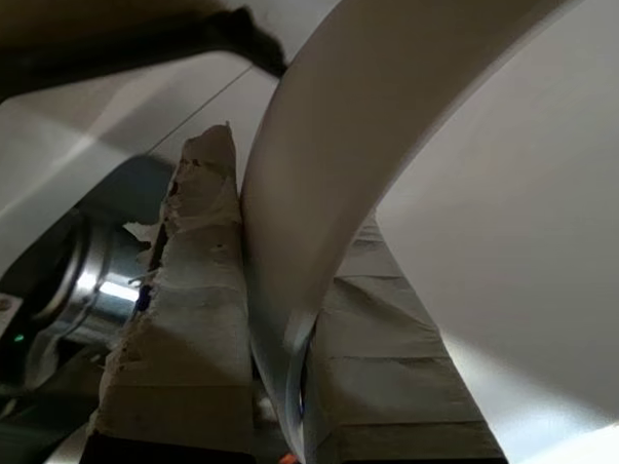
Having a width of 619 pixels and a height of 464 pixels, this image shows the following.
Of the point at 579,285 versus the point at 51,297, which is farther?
the point at 51,297

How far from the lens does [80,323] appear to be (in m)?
0.560

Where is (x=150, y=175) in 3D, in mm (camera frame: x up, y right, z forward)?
(41, -115, 464)

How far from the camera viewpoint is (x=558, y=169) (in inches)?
5.63

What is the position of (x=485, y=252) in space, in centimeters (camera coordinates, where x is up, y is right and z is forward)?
(-0.4, 3.6, 15.0)

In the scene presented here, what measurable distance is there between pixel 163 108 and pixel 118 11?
25.1 centimetres

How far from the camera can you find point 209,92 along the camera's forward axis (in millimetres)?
447

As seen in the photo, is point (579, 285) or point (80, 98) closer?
point (579, 285)

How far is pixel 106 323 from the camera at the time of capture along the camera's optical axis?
1.877 feet

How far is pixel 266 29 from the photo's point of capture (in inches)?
28.15

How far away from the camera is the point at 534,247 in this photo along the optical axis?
0.148m

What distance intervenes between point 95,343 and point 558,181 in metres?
0.508

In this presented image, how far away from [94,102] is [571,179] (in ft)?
1.124

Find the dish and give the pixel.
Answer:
(572, 153)

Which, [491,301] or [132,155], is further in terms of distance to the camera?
[132,155]

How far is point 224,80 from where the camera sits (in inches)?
17.59

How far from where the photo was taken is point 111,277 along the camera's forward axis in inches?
22.17
